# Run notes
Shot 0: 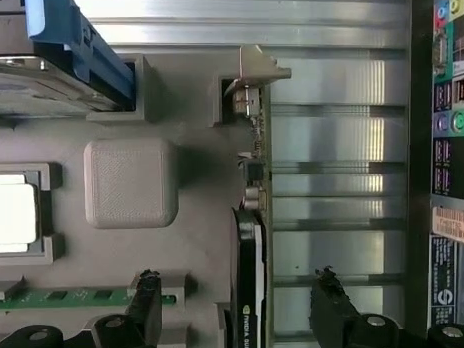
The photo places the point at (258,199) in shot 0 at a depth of 0.193 m.
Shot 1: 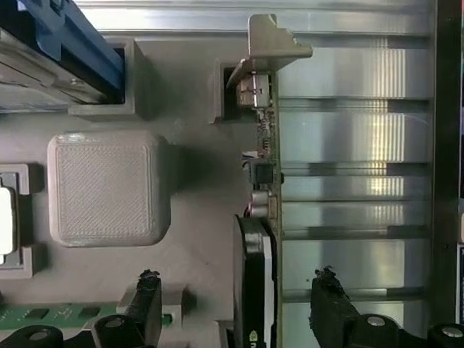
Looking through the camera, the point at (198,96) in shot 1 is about 0.233 m away.
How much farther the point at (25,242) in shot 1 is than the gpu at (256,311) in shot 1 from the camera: 0.060 m.
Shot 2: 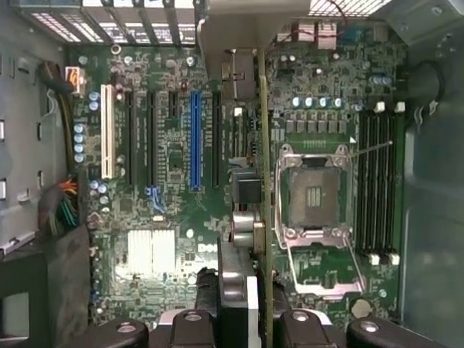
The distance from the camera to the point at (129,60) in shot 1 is 0.191 m.
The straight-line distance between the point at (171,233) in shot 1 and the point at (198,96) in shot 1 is 0.083 m.
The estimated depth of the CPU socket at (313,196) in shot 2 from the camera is 0.389 m.
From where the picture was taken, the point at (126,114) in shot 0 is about 0.221 m away.
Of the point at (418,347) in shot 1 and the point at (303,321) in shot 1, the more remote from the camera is the point at (303,321) in shot 1.
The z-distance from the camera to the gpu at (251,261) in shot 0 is 0.192 m.
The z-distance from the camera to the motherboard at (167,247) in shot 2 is 0.378 m.
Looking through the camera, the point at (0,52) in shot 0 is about 0.108 m away.
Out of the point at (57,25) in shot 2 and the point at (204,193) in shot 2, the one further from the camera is the point at (204,193) in shot 2.
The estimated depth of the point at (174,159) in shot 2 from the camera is 0.376 m.
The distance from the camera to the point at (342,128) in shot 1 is 0.244 m.
